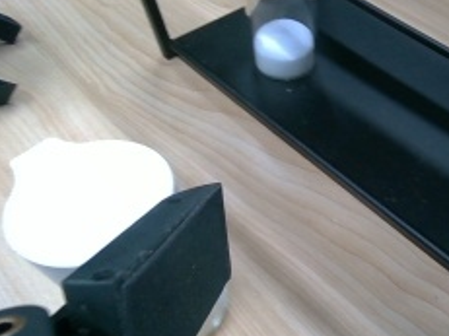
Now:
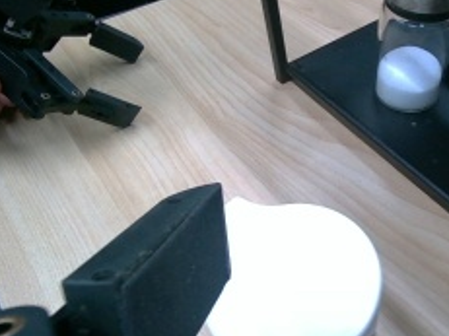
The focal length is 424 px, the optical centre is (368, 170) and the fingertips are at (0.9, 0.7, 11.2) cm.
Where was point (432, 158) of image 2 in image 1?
[303, 119]
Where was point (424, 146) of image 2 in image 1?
[297, 110]
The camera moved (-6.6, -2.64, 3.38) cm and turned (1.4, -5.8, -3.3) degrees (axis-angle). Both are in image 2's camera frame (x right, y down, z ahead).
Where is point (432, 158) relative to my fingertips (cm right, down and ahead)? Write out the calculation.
Match in image 1: (303, 119)
Lens distortion: small
Corrected for the turn = (303, 119) rotated by (-1.4, 5.8, 3.3) degrees = (349, 128)
Parallax in x = 349 - 432 = -83 px
Pixels from centre = 349 - 368 = -19 px
Depth = (focal length × move right - pixels from centre × move ahead) / parallax = (424 × (-6.6) - (-19) × 3.38) / (-83) = (-2798.4 - (-64.22)) / (-83) = -2734.18 / (-83) = 32.9 cm
Right of the camera = (x - centre x) × depth / focal length = (432 - 368) × 32.9 / 424 = 5.0 cm
Down from the camera = (y - centre y) × depth / focal length = (158 - 170) × 32.9 / 424 = -0.9 cm
From the fingertips = (right, down, depth) - fingertips = (5.0, -0.9, 32.9) - (0.9, 0.7, 11.2) = (4.1, -1.6, 21.7) cm
Between the fingers? no
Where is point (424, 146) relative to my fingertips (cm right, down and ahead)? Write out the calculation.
Match in image 1: (297, 110)
Lens distortion: small
Corrected for the turn = (297, 110) rotated by (-1.4, 5.8, 3.3) degrees = (344, 118)
Parallax in x = 344 - 424 = -80 px
Pixels from centre = 344 - 368 = -24 px
Depth = (focal length × move right - pixels from centre × move ahead) / parallax = (424 × (-6.6) - (-24) × 3.38) / (-80) = (-2798.4 - (-81.12)) / (-80) = -2717.28 / (-80) = 34.0 cm
Right of the camera = (x - centre x) × depth / focal length = (424 - 368) × 34.0 / 424 = 4.5 cm
Down from the camera = (y - centre y) × depth / focal length = (146 - 170) × 34.0 / 424 = -1.9 cm
From the fingertips = (right, down, depth) - fingertips = (4.5, -1.9, 34.0) - (0.9, 0.7, 11.2) = (3.6, -2.6, 22.8) cm
Between the fingers? no
